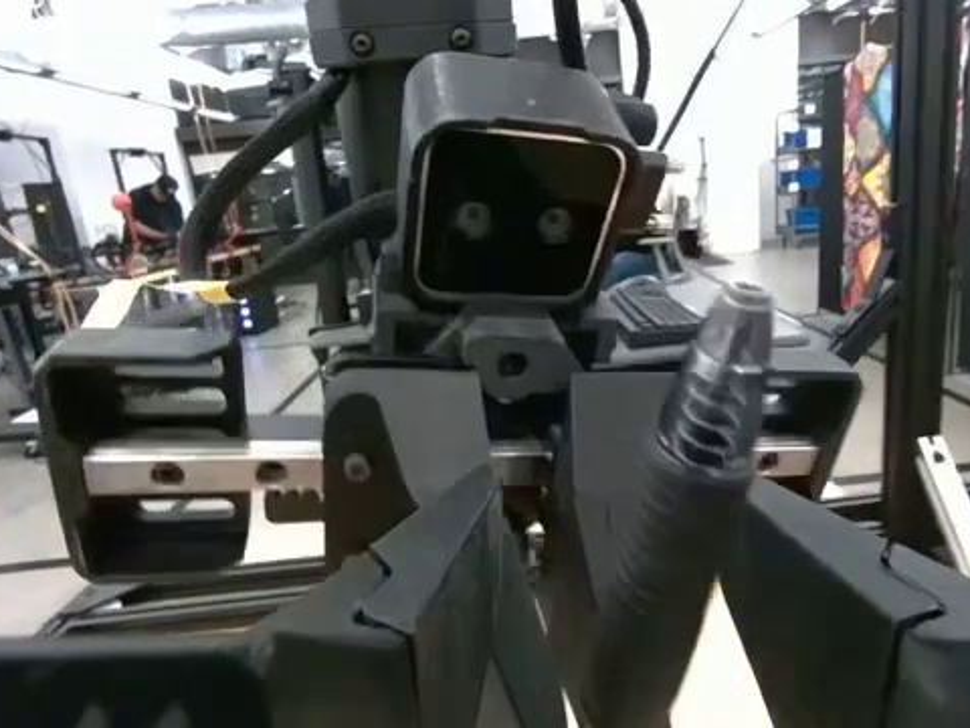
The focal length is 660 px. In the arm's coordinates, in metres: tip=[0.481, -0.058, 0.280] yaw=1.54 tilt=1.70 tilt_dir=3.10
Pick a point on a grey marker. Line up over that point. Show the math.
Grey marker: pixel (700, 456)
Where the gripper would land: (606, 549)
Offset right in the image ≈ 0.011 m
Offset up in the image ≈ -0.025 m, after correcting for the viewing angle (in raw pixels, the point is above the landing spot)
Image right, in the arm's axes = (cos(yaw), sin(yaw)) = (cos(1.54), sin(1.54)) = (0.031, 1.000)
Image up, in the arm's axes = (-sin(yaw), cos(yaw)) = (-1.000, 0.031)
Move = offset right * image right + offset up * image up = 0.011 * (0.031, 1.000) + (-0.025) * (-1.000, 0.031) = (0.025, 0.010) m
Target = tip + move = (0.481, -0.058) + (0.025, 0.010) = (0.506, -0.048) m
Distance to move = sqrt(0.025^2 + 0.010^2) = 0.027 m
Lined up already (within 0.02 m)? 0.027 >= 0.02, so no
